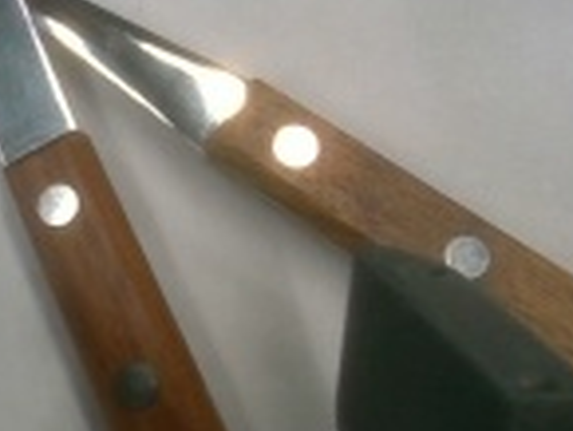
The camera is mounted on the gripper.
Pixel (x=436, y=365) and pixel (x=235, y=33): which is further from the camera? Format: JSON
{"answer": "pixel (x=235, y=33)"}
Is distance camera to the wooden-handled knife at (x=1, y=53) smaller than 0.2m? Format: JSON
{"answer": true}
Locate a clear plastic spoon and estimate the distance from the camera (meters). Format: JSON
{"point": null, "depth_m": null}
What's nearer the camera in this picture, pixel (x=152, y=417) or pixel (x=444, y=1)? Format: JSON
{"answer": "pixel (x=152, y=417)"}
